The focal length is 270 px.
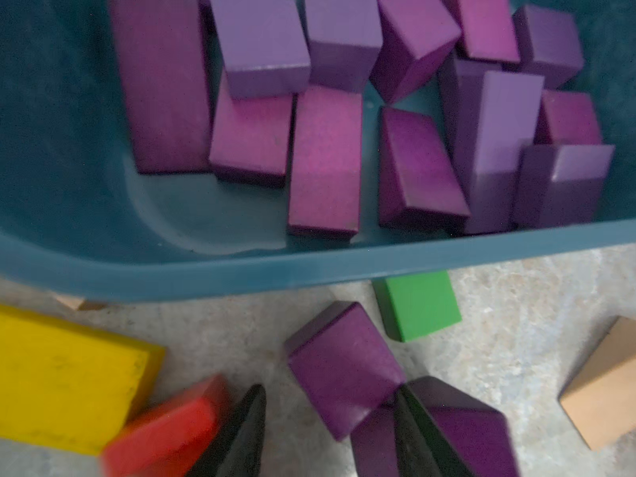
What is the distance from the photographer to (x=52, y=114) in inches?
3.16

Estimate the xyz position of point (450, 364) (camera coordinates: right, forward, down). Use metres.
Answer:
(0.060, 0.118, 0.054)

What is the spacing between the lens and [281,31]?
9.7 cm

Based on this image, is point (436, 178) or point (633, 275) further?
point (633, 275)

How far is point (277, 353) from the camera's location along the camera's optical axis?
10.8 centimetres

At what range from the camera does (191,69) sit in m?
0.10

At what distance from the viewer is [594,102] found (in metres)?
0.13

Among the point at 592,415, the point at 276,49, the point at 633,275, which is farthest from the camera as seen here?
the point at 633,275

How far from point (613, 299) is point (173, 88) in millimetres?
237

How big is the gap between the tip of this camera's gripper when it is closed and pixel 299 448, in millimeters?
29

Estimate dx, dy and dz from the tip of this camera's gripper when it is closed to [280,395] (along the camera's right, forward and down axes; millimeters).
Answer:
(-19, 11, 6)

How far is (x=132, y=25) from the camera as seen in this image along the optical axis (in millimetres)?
97

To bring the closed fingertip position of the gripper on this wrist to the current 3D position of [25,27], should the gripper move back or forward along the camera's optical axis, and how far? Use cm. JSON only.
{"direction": "back", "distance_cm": 1.8}

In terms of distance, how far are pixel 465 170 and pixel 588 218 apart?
0.05 m

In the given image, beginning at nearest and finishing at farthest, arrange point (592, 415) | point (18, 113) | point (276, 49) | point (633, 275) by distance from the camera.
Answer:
point (18, 113)
point (276, 49)
point (592, 415)
point (633, 275)

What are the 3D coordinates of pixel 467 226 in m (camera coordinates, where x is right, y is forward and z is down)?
(0.065, 0.112, -0.005)

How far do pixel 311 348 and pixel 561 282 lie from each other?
14.3 centimetres

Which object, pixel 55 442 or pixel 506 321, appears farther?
pixel 506 321

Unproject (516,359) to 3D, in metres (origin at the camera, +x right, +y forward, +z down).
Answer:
(0.097, 0.124, 0.055)

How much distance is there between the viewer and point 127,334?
10.0 centimetres

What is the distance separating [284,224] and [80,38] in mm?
90

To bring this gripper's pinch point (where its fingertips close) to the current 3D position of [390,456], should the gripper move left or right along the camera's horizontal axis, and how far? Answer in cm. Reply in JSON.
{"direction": "right", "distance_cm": 2.1}

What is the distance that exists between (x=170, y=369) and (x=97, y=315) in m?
0.03

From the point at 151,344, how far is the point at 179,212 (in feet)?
0.15

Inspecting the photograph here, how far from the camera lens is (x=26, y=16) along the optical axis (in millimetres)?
77

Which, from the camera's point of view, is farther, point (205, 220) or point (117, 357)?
point (205, 220)

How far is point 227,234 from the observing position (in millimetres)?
111
